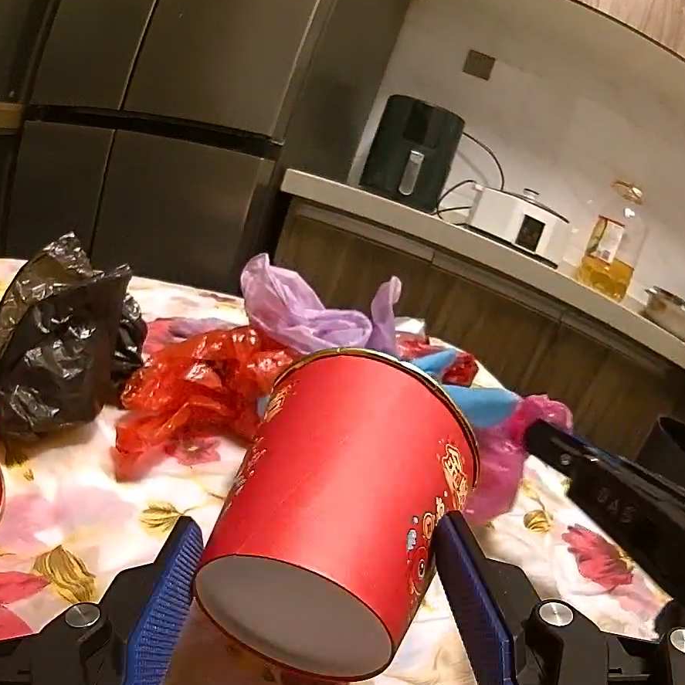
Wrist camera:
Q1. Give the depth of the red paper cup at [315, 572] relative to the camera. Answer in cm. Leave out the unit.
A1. 8.9

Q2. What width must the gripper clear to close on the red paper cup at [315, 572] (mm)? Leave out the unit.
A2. 52

